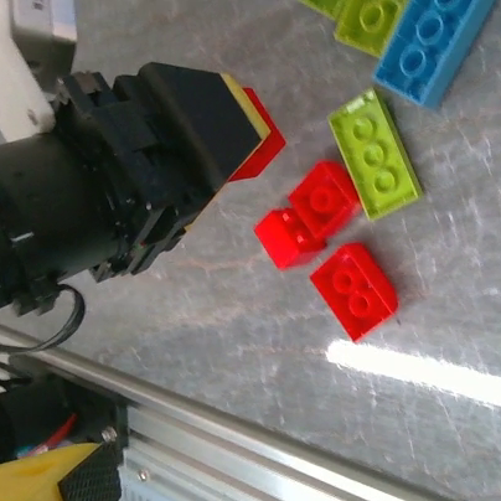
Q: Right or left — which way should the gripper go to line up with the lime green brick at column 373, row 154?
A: right
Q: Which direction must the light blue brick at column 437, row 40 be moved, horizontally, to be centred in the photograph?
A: left
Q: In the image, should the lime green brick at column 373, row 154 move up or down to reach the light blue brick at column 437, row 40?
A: up
